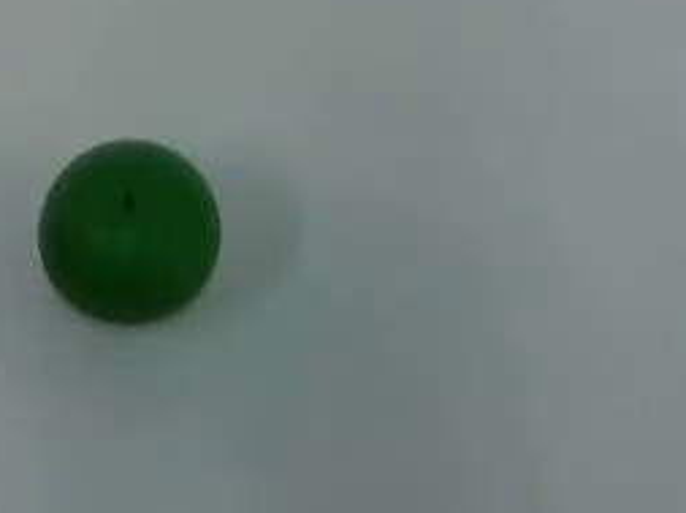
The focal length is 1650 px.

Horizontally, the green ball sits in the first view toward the left.
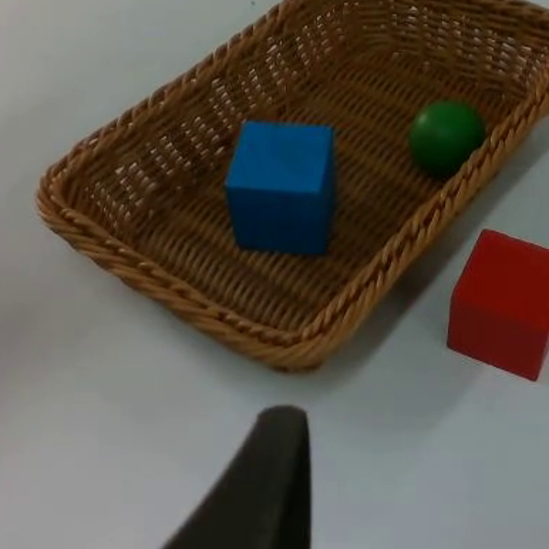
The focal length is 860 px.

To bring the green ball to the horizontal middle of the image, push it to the left.
